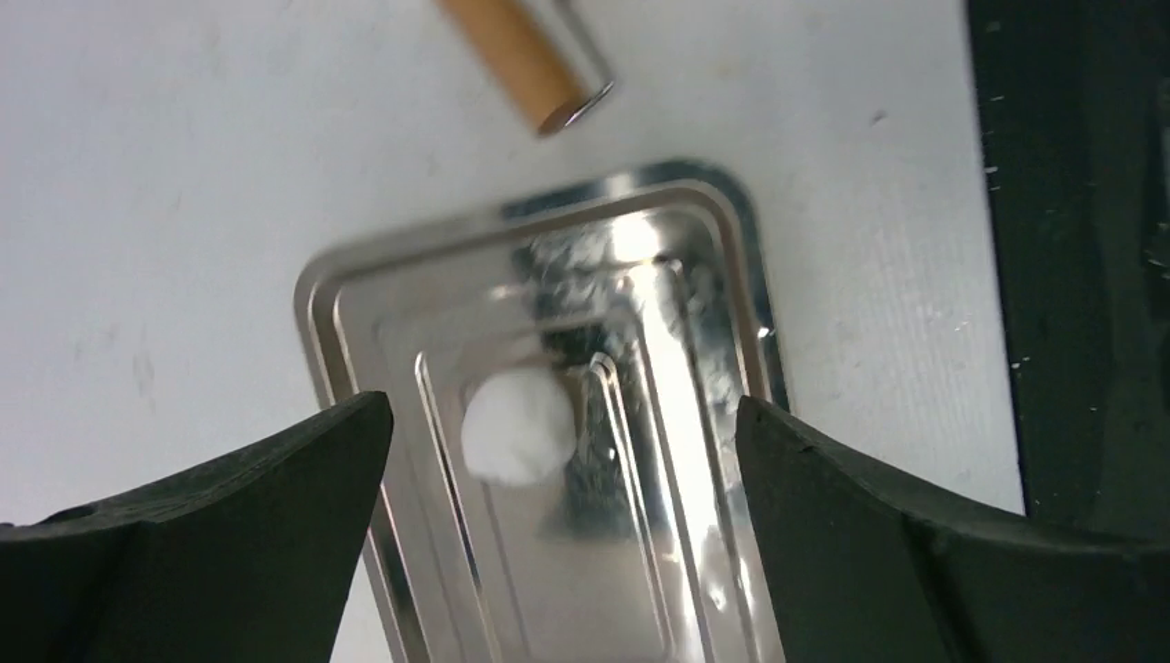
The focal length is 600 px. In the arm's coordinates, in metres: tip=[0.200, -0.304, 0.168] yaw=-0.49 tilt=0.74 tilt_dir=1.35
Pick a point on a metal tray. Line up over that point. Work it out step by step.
Metal tray: at (595, 279)
Going straight down, the gripper lands at: (652, 318)
Offset right in the image ~ -0.030 m
Offset up in the image ~ 0.019 m
Image right, in the arm's axes = (cos(yaw), sin(yaw)) = (cos(-0.49), sin(-0.49)) = (0.882, -0.471)
Image up, in the arm's axes = (-sin(yaw), cos(yaw)) = (0.471, 0.882)
Move = offset right * image right + offset up * image up = -0.030 * (0.882, -0.471) + 0.019 * (0.471, 0.882) = (-0.018, 0.031) m
New position = tip + move = (0.200, -0.304) + (-0.018, 0.031) = (0.182, -0.273) m
Length of the move = sqrt((-0.018)**2 + 0.031**2) = 0.036 m
Lined up already (within 0.02 m)? 0.036 >= 0.02, so no
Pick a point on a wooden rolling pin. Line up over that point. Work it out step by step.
Wooden rolling pin: at (522, 58)
Going straight down, the gripper lands at: (652, 318)
Offset right in the image ~ -0.060 m
Offset up in the image ~ 0.122 m
Image right, in the arm's axes = (cos(yaw), sin(yaw)) = (cos(-0.49), sin(-0.49)) = (0.882, -0.471)
Image up, in the arm's axes = (-sin(yaw), cos(yaw)) = (0.471, 0.882)
Move = offset right * image right + offset up * image up = -0.060 * (0.882, -0.471) + 0.122 * (0.471, 0.882) = (0.005, 0.136) m
New position = tip + move = (0.200, -0.304) + (0.005, 0.136) = (0.205, -0.168) m
Length of the move = sqrt(0.005**2 + 0.136**2) = 0.136 m
Lined up already (within 0.02 m)? 0.136 >= 0.02, so no
